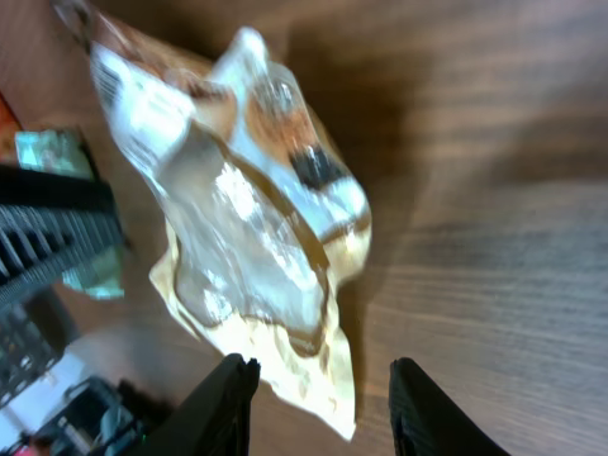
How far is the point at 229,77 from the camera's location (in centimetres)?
12.0

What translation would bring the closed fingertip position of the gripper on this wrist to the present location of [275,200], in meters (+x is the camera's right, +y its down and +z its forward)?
(-0.014, -0.042, 0.024)

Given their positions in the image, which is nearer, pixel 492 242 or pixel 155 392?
pixel 492 242

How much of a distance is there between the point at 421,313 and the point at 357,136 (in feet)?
0.227

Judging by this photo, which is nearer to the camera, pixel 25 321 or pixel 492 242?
pixel 492 242

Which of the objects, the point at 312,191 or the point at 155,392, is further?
the point at 155,392

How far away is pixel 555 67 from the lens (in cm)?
8.6

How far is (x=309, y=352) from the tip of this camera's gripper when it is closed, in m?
0.080

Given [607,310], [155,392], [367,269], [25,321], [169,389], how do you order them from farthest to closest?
[25,321], [155,392], [169,389], [367,269], [607,310]

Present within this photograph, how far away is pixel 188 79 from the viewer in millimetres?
131

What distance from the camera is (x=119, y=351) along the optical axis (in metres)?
0.540

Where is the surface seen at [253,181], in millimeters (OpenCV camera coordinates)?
(-14, -13, 119)

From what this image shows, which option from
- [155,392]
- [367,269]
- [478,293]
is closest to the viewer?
[478,293]

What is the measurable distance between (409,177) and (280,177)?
0.040m

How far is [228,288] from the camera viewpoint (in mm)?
164

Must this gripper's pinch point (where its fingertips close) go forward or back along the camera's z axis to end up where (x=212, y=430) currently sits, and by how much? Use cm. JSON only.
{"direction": "back", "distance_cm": 3.1}

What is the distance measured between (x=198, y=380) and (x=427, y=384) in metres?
0.341

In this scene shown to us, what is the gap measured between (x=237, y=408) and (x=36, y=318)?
0.679 metres

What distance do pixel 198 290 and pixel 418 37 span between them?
0.138m

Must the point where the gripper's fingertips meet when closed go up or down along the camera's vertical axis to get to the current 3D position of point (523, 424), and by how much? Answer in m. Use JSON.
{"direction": "down", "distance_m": 0.037}

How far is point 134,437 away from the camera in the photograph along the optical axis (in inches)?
21.38

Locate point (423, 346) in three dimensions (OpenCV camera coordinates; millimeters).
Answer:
(47, 46, 157)

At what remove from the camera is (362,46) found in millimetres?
114

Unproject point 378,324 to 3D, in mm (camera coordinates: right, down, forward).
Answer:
(31, 40, 170)

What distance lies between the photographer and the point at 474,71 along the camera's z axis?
98 mm

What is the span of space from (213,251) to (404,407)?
0.302 ft

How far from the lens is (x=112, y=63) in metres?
0.145
